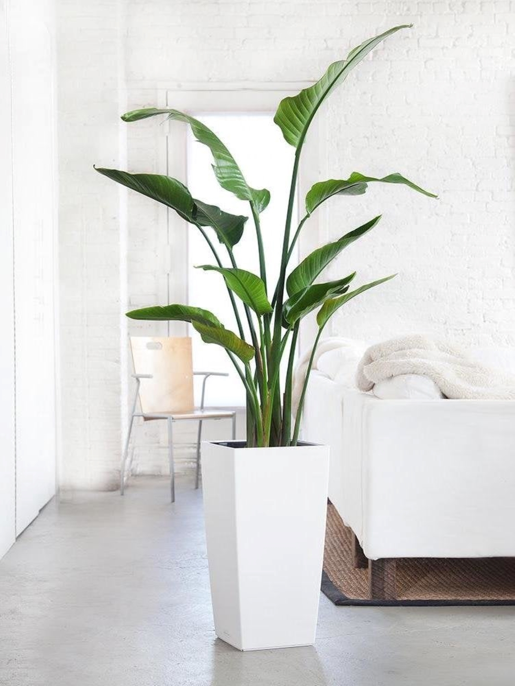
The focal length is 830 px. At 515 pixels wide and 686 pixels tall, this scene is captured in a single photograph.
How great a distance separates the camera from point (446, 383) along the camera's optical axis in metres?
2.53

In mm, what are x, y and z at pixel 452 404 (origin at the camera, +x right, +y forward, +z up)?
(580, 2473, -183)

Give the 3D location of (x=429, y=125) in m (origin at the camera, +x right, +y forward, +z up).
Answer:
(1.01, 4.91, 1.28)

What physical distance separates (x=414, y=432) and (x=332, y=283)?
629 mm

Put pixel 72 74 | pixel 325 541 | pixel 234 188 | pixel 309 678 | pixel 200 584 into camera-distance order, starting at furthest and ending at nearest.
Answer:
1. pixel 72 74
2. pixel 325 541
3. pixel 200 584
4. pixel 234 188
5. pixel 309 678

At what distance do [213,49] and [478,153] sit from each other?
1676mm

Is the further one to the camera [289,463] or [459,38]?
[459,38]

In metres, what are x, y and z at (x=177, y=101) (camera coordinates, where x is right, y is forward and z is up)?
(-0.47, 4.90, 1.42)

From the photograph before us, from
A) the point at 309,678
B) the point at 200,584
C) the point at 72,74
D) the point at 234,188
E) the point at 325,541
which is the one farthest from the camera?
the point at 72,74

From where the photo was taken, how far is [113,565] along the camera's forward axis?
9.66ft

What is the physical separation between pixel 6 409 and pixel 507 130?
10.9 ft

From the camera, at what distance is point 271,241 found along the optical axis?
5039 millimetres

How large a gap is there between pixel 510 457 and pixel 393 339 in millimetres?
534

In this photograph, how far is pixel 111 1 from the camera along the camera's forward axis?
4.45m

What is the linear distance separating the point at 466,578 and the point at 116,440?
220cm

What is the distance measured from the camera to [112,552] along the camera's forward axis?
3.12m

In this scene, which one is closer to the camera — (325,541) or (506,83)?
(325,541)

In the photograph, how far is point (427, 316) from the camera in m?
4.93

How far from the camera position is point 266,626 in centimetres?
211

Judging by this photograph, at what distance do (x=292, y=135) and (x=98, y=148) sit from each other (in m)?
2.36

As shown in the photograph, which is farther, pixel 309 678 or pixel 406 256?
pixel 406 256

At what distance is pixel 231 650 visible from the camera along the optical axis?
2109 mm

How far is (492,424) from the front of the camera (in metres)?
2.47
